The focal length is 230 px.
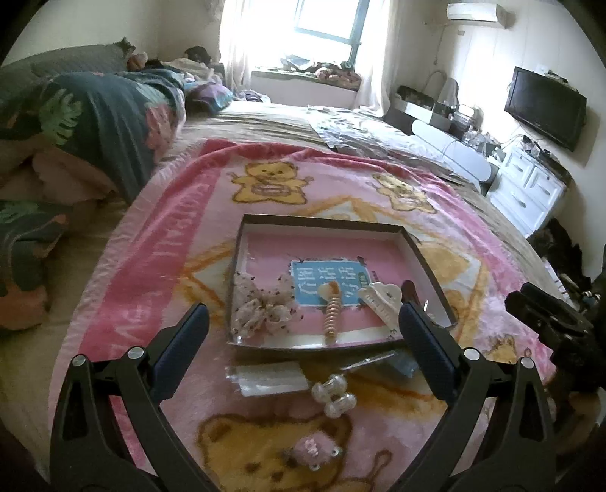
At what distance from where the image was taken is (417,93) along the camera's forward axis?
228.8 cm

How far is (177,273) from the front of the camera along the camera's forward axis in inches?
12.02

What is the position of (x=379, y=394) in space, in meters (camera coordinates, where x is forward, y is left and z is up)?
(0.214, -0.088, -0.175)

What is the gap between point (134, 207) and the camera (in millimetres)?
353

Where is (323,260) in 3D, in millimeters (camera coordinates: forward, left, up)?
(371, -34, -30)

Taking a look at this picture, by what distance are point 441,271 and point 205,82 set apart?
1.529 meters

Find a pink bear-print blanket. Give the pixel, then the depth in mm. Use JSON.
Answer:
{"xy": [159, 250], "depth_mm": 328}

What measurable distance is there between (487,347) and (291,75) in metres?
2.910

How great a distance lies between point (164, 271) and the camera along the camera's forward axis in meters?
0.301

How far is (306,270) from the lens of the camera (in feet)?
1.143

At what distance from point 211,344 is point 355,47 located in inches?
143.06

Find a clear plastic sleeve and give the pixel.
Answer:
(271, 379)

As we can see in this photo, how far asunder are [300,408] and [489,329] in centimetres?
35.5

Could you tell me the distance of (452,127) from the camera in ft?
6.059

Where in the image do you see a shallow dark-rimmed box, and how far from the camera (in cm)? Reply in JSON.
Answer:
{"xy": [320, 223], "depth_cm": 40.2}

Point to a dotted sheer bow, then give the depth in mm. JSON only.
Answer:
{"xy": [265, 307], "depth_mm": 266}

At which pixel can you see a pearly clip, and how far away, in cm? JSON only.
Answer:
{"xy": [333, 390], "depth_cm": 19.2}

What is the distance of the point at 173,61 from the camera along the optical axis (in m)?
1.429

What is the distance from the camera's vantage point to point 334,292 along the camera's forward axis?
302 mm

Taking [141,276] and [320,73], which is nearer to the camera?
[141,276]

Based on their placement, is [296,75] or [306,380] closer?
[306,380]

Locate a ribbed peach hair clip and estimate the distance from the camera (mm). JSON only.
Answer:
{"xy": [332, 314], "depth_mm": 278}

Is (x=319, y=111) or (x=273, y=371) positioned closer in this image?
(x=273, y=371)
